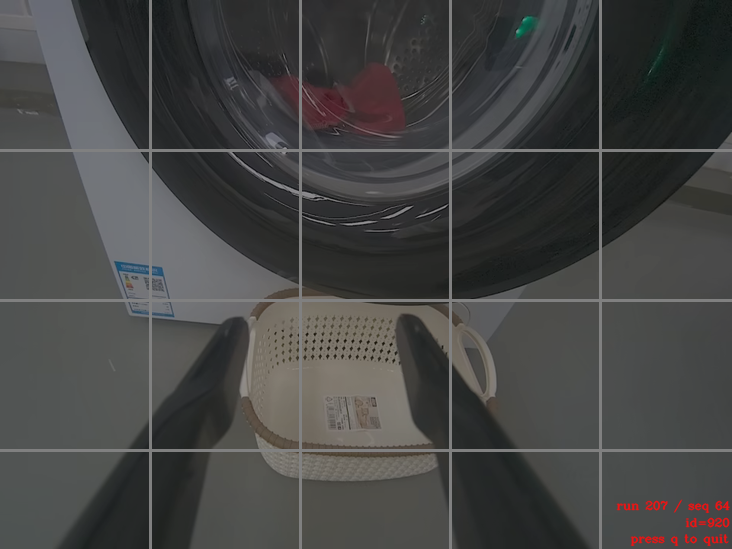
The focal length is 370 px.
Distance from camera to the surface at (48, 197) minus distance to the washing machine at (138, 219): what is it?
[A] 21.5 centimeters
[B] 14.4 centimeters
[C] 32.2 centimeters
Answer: [C] 32.2 centimeters
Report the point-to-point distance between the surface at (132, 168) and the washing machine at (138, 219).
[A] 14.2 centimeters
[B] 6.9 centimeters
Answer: [B] 6.9 centimeters
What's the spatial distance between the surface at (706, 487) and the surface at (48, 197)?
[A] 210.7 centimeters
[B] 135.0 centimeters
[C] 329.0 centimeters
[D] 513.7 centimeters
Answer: [B] 135.0 centimeters
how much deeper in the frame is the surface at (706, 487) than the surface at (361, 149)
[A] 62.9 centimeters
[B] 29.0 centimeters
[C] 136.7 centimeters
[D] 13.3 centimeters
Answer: [D] 13.3 centimeters
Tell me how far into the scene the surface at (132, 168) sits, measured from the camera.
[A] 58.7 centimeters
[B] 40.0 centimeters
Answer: [B] 40.0 centimeters
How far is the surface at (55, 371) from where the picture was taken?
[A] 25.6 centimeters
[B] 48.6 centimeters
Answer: [B] 48.6 centimeters
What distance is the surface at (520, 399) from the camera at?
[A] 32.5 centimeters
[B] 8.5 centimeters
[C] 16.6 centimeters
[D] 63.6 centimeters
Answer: [D] 63.6 centimeters
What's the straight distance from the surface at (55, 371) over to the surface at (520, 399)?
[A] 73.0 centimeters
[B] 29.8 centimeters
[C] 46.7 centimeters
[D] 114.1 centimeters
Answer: [A] 73.0 centimeters
